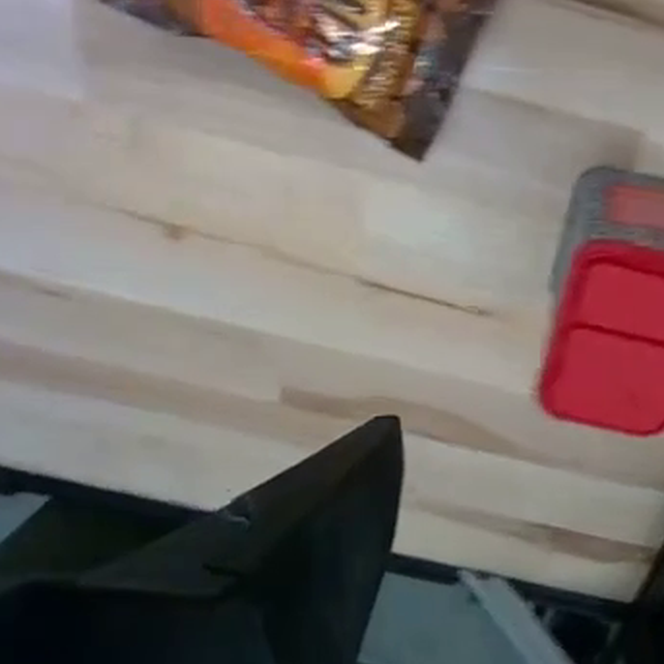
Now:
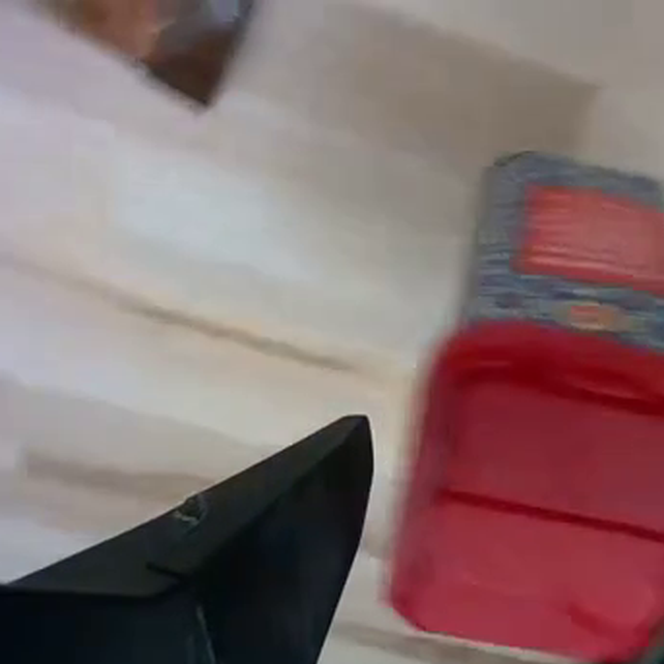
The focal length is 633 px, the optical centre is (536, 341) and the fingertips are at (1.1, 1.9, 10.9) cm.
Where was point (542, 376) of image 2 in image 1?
[624, 262]
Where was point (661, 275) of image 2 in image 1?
out of view
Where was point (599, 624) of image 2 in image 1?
[644, 403]
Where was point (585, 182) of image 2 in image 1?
[637, 182]
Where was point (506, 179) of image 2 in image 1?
[590, 182]
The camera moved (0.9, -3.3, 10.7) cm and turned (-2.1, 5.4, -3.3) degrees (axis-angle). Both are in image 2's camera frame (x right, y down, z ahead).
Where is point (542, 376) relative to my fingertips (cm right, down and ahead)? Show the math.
Match in image 1: (624, 262)
Lens distortion: small
Without the rotation = (624, 262) rotated by (2.1, -5.4, 3.3) degrees = (569, 243)
Parallax in y = 243 - 376 = -133 px
Pixels from centre = 243 - 341 = -98 px
Depth = (focal length * move down - pixels from centre * move ahead) / parallax = (633 * (-3.3) - (-98) * 10.7) / (-133) = (-2088.9 - (-1048.6)) / (-133) = -1040.3 / (-133) = 7.8 cm
Right of the camera = (x - centre x) * depth / focal length = (542 - 536) * 7.8 / 633 = 0.1 cm
Down from the camera = (y - centre y) * depth / focal length = (376 - 341) * 7.8 / 633 = 0.4 cm
From the fingertips = (right, down, depth) - fingertips = (0.1, 0.4, 7.8) - (1.1, 1.9, 10.9) = (-1.0, -1.5, -3.1) cm
Between the fingers? no
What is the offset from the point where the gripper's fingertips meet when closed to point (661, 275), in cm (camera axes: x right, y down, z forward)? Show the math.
Match in image 1: out of view, so can't triangulate
Depth: about 10.5 cm
Right of the camera = (x - centre x) * depth / focal length = (661 - 536) * 10.5 / 633 = 2.1 cm
Down from the camera = (y - centre y) * depth / focal length = (275 - 341) * 10.5 / 633 = -1.1 cm
From the fingertips = (right, down, depth) - fingertips = (2.1, -1.1, 10.5) - (1.1, 1.9, 10.9) = (1.0, -3.0, -0.4) cm
Between the fingers? no
